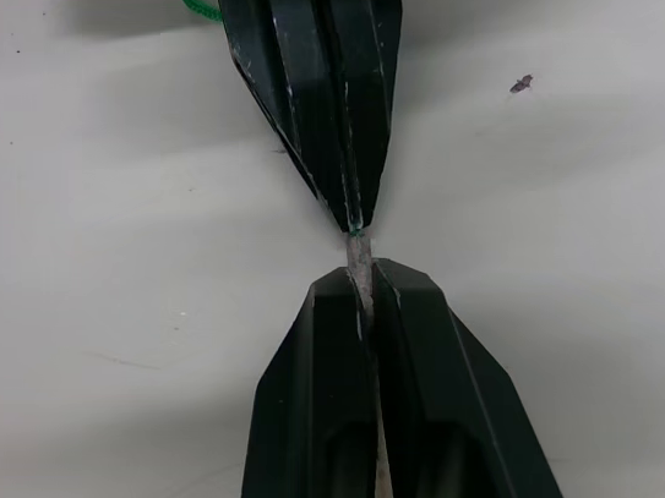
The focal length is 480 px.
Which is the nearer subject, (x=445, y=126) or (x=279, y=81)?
(x=279, y=81)

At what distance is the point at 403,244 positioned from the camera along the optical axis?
0.101 meters

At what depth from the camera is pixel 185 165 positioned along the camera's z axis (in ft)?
0.346

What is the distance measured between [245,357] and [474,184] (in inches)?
2.45

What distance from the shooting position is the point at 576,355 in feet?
0.319

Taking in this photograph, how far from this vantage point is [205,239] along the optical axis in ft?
0.331

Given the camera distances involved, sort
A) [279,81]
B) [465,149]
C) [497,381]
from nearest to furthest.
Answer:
[497,381] < [279,81] < [465,149]

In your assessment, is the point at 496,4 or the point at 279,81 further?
the point at 496,4

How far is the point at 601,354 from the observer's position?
0.098 m

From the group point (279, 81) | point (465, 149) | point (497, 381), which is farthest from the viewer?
point (465, 149)

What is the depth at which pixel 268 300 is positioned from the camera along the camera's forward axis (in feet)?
0.319

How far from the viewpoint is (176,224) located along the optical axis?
102mm

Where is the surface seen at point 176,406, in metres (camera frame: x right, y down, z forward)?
(-0.030, 0.030, 0.090)

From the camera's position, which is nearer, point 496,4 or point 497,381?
point 497,381

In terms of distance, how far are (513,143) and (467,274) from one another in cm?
3.5

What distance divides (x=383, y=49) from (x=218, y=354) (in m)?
0.067

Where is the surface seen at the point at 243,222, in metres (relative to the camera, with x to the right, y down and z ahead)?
(-0.019, -0.006, 0.102)

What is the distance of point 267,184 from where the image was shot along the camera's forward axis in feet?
0.341

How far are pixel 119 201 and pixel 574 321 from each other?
0.100 metres

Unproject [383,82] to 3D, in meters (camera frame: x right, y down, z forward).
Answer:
(0.010, -0.032, 0.093)

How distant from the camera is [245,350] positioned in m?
0.094

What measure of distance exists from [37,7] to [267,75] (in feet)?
0.250
